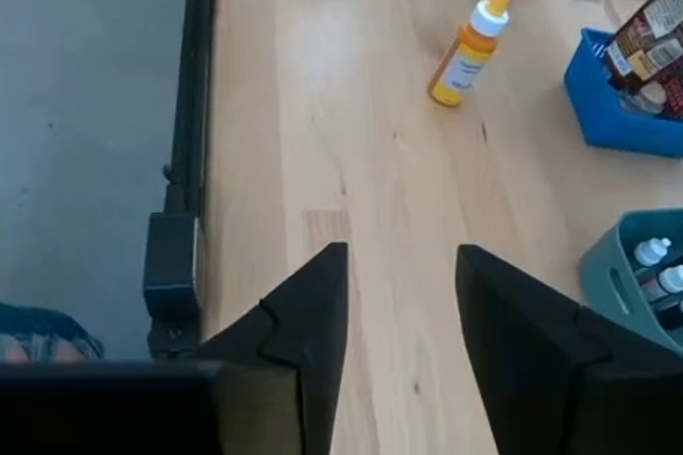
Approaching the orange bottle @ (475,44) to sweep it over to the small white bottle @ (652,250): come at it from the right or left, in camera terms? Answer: Left.
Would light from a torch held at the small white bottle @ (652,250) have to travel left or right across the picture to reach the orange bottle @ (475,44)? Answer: Left.
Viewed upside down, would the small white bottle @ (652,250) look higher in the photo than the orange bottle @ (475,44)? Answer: Yes.
